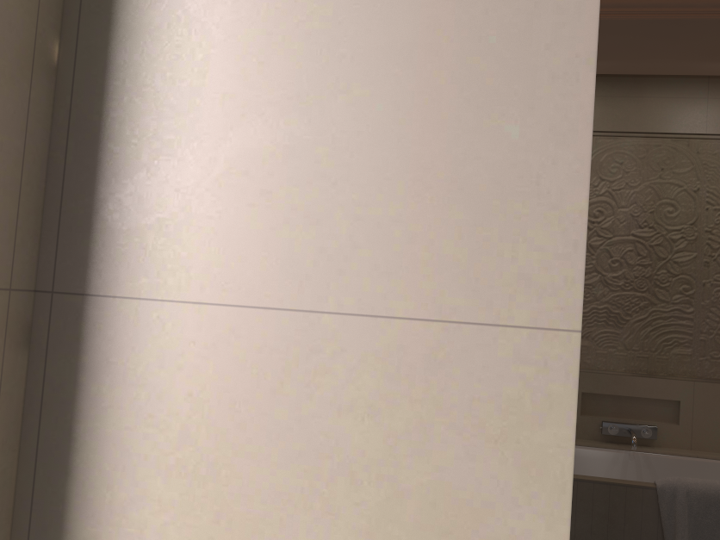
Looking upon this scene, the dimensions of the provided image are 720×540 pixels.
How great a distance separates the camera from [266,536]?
64cm

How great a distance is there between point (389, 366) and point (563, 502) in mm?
171

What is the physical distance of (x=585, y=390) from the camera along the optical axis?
4.09m

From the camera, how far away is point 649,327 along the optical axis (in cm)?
406

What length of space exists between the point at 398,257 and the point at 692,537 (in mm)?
2813

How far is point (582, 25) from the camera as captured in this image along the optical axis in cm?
61

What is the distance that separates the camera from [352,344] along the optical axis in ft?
2.07

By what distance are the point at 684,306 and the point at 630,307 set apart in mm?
275

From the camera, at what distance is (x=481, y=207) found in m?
0.62

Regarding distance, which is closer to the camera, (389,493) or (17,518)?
(389,493)

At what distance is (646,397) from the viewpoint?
13.2 feet

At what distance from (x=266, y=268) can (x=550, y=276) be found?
0.24 meters

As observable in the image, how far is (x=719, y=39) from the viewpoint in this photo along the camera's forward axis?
11.2 ft

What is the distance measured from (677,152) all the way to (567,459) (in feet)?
12.8

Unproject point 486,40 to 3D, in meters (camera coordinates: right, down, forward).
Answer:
(0.10, -0.19, 0.62)

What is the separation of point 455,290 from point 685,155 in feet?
12.8

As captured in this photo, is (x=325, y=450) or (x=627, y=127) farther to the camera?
(x=627, y=127)

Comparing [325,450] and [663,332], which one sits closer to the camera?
[325,450]

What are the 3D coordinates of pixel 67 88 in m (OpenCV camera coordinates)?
(-0.27, -0.17, 0.71)

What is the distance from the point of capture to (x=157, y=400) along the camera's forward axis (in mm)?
667

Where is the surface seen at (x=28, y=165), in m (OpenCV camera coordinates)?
(-0.29, -0.09, 0.68)

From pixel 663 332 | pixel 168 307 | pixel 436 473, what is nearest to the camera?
pixel 436 473

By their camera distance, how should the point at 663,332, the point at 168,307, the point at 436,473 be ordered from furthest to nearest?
the point at 663,332 → the point at 168,307 → the point at 436,473
